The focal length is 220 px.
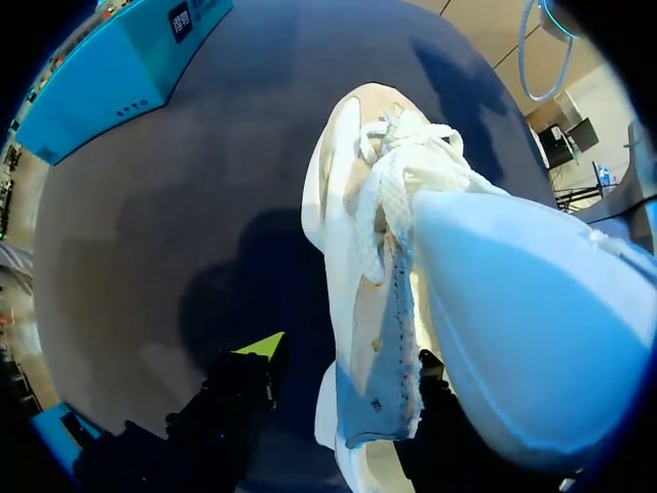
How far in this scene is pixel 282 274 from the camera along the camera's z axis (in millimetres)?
148

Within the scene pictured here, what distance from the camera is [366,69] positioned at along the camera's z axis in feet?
0.62

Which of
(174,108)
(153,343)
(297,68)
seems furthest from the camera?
(297,68)

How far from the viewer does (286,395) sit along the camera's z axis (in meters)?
0.14

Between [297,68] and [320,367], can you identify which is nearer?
[320,367]

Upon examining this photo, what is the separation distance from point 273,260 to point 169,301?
9.1 centimetres

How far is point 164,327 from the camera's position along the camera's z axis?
128mm

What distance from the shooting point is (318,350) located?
5.72 inches

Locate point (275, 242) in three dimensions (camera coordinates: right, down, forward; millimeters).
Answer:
(-36, -6, 150)

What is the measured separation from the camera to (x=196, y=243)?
0.461 ft

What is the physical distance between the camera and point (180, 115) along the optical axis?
0.15m

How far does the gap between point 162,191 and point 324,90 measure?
179 millimetres

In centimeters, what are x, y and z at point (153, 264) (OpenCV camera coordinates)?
(-13.8, 1.0, 13.2)

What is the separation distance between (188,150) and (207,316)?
0.462ft

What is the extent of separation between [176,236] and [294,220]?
0.311ft

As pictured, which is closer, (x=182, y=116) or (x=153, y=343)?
(x=153, y=343)

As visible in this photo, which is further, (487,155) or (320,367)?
(487,155)

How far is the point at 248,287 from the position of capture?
144mm

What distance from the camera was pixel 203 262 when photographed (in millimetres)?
140

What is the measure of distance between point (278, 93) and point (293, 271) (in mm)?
169

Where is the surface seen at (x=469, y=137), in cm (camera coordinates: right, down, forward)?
(17.8, -14.2, 19.9)

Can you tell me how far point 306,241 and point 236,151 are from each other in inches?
3.76

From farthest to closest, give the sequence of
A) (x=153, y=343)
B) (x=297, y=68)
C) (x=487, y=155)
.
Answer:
(x=487, y=155), (x=297, y=68), (x=153, y=343)
